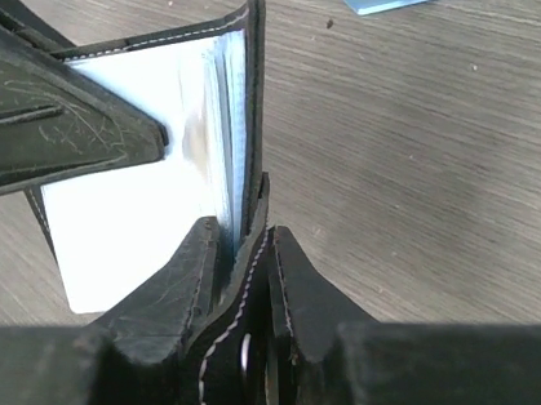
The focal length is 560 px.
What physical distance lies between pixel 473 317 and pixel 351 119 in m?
0.117

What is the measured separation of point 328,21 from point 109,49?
0.572ft

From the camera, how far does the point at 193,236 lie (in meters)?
0.130

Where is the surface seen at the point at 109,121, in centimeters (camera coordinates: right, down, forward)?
(-5.2, -2.6, 17.9)

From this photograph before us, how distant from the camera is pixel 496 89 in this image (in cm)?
26.5

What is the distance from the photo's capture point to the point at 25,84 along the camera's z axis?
17.6 centimetres

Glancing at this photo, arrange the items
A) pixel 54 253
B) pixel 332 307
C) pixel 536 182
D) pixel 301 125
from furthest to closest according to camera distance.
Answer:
pixel 301 125, pixel 536 182, pixel 54 253, pixel 332 307

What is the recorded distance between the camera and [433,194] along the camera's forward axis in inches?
10.68

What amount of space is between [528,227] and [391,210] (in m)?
0.063

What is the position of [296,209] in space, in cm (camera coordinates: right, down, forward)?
(1.4, 0.4, 30.9)

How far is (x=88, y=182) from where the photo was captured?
0.195 m

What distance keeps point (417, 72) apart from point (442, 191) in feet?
0.211

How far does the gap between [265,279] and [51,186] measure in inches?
4.67

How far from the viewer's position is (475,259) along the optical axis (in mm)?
256

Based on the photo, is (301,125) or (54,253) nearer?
(54,253)

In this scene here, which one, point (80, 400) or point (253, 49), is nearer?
point (80, 400)

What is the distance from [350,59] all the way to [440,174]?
8.5cm

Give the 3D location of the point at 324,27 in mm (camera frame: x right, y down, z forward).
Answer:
(31, -102, 321)

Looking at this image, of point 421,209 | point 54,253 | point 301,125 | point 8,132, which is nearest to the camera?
point 8,132

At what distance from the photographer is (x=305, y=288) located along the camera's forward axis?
0.322 ft

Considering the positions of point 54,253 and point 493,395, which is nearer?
point 493,395

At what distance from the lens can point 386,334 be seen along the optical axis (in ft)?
0.117

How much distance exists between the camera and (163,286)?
9.8 cm
